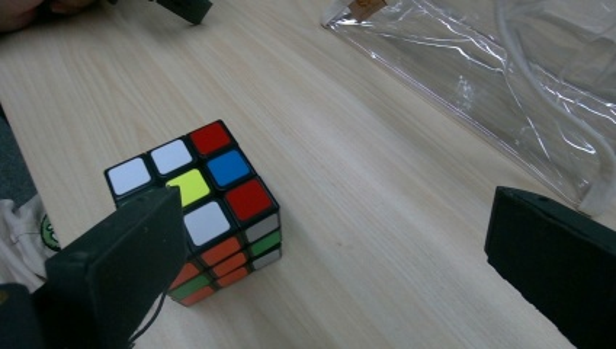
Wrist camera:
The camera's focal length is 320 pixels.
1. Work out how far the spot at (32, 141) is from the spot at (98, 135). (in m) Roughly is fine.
0.04 m.
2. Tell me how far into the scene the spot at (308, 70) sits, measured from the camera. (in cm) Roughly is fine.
25 cm.
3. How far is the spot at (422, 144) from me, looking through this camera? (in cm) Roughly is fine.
22 cm.
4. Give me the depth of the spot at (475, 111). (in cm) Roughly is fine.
24 cm.
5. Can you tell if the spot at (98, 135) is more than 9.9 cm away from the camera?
Yep.
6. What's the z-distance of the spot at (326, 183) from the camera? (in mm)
200 mm.
